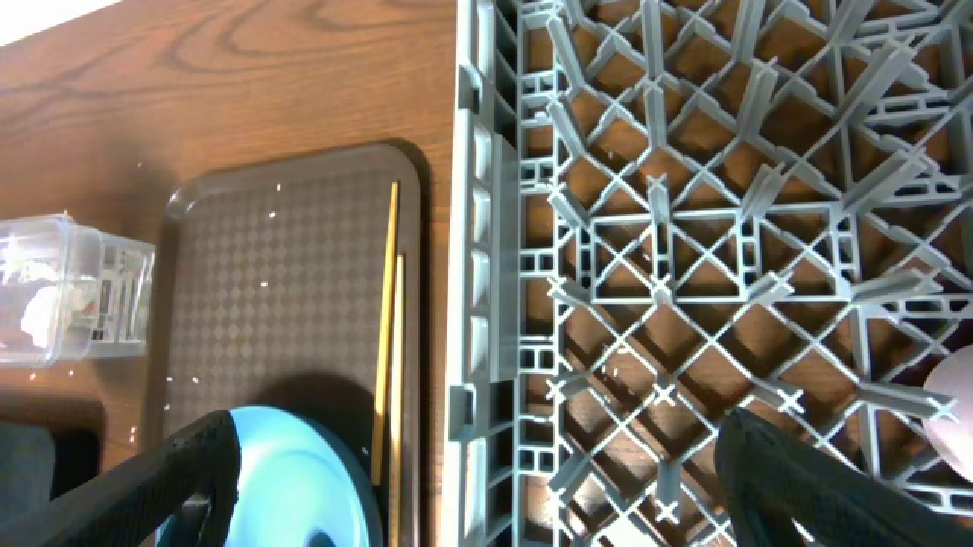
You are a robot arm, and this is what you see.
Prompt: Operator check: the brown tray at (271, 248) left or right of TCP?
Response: left

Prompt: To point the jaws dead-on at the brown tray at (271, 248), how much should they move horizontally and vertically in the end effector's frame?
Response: 196 millimeters to the left / 97 millimeters down

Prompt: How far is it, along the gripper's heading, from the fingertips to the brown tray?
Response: roughly 346 millimeters

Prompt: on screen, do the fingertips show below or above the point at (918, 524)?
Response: above

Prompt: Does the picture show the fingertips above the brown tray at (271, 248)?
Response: no

